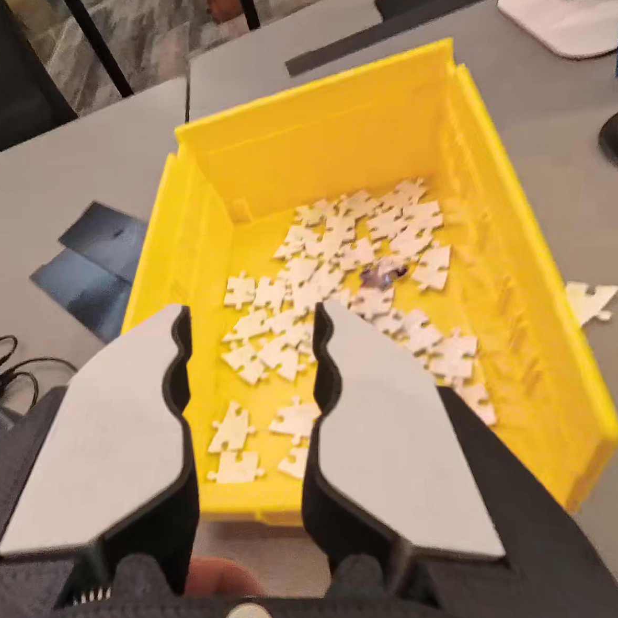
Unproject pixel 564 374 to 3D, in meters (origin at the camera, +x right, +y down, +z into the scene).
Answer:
(0.098, 0.028, 0.180)

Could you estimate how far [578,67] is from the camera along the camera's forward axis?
1.420 feet

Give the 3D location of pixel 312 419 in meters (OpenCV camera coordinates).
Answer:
(0.000, 0.077, 0.282)

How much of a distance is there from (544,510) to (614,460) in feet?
0.699

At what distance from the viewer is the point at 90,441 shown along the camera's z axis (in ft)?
0.234

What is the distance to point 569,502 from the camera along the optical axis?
183 millimetres

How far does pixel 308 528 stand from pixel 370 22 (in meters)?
0.657

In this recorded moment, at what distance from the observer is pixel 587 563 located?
0.206ft

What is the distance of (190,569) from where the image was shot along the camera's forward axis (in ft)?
0.559

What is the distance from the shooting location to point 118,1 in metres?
3.455

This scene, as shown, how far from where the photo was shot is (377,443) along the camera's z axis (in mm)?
79

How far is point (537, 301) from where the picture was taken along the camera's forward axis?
0.201m

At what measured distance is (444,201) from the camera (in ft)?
1.153

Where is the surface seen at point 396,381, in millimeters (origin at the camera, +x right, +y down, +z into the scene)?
(18, 17, 95)
